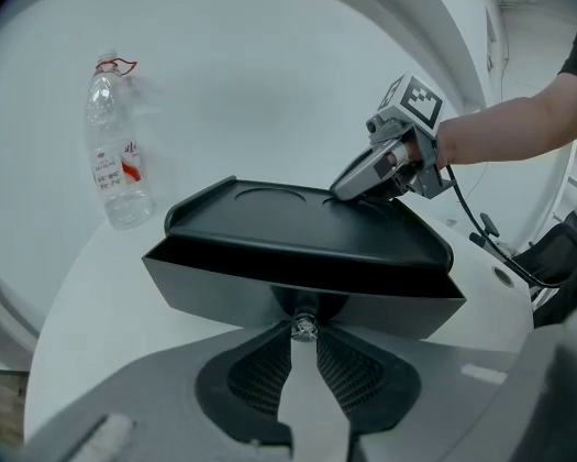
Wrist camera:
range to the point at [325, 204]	19.0cm
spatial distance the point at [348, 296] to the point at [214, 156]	36.7cm
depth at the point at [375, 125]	20.4cm
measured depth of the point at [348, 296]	10.4cm
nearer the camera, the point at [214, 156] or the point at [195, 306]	the point at [195, 306]
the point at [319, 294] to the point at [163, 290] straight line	13.7cm
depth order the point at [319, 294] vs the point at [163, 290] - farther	the point at [163, 290]
